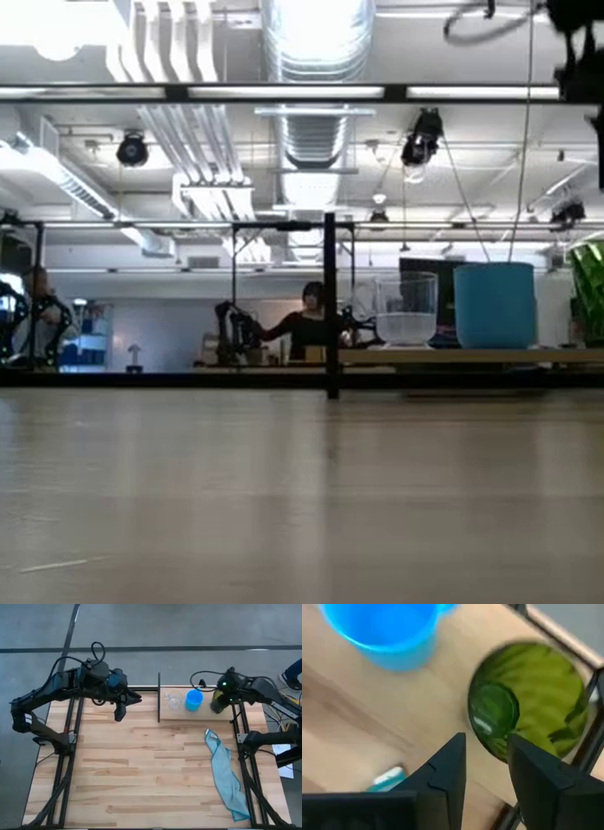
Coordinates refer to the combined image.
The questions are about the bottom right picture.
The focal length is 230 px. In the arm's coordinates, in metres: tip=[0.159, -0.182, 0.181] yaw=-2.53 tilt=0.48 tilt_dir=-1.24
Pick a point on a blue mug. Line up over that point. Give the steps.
Blue mug: at (380, 617)
Going straight down, the gripper lands at: (459, 733)
Gap right in the image ≈ -0.086 m
Gap up in the image ≈ 0.121 m
Image right, in the arm's axes = (cos(yaw), sin(yaw)) = (cos(-2.53), sin(-2.53)) = (-0.819, -0.574)
Image up, in the arm's axes = (-sin(yaw), cos(yaw)) = (0.574, -0.819)
Move = gap right · image right + gap up · image up = -0.086 · (-0.819, -0.574) + 0.121 · (0.574, -0.819) = (0.140, -0.050) m
New position = tip + move = (0.159, -0.182) + (0.140, -0.050) = (0.299, -0.232) m
Length of the move = √(0.140² + (-0.050)²) = 0.149 m
Lined up before the move (within 0.02 m)? 0.149 ≥ 0.02, so no
